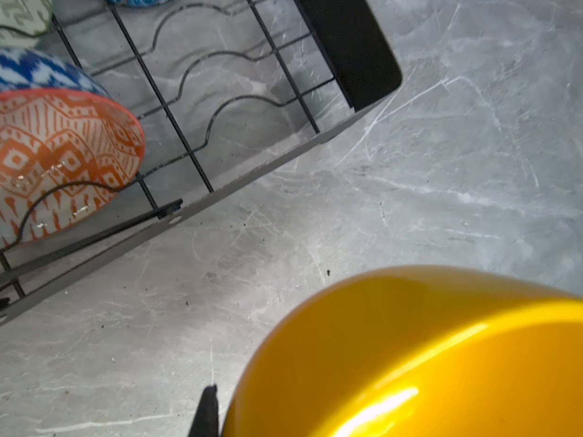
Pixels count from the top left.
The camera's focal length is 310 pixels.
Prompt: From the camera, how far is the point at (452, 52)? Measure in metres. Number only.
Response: 0.323

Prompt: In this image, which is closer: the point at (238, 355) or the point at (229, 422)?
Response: point at (229, 422)

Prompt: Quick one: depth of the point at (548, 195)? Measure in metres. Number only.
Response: 0.344

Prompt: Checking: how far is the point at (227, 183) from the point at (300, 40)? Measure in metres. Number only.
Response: 0.127

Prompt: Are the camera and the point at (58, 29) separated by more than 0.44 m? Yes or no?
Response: no

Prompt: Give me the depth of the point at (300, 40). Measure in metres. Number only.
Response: 0.263

